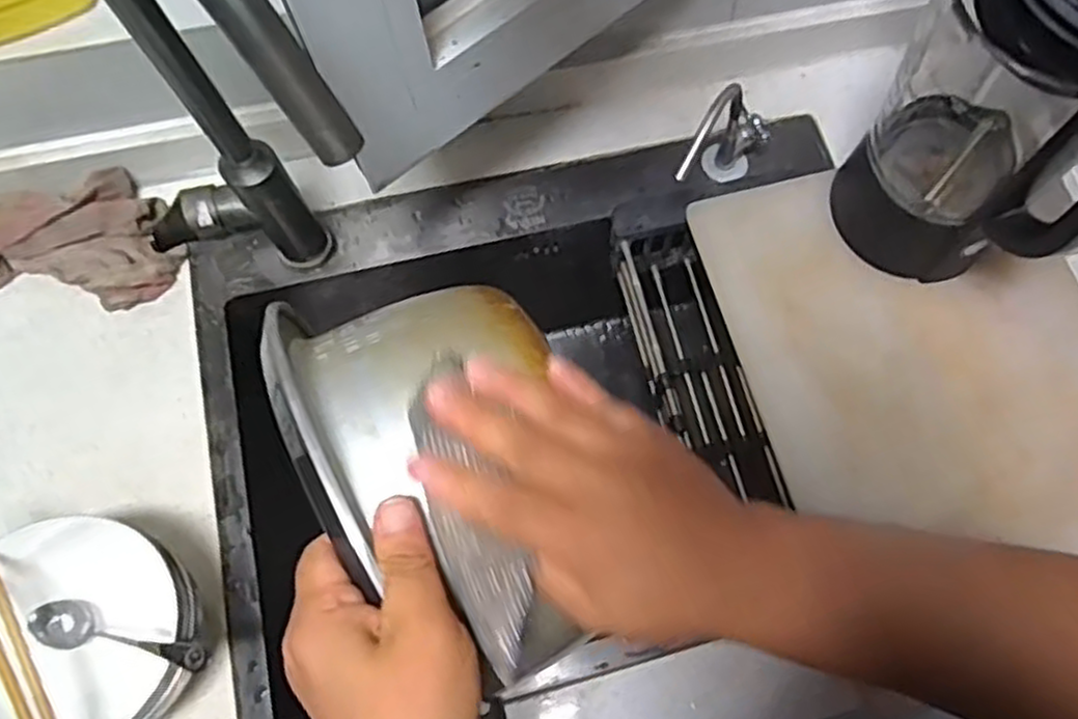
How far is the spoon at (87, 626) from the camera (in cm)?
48.0
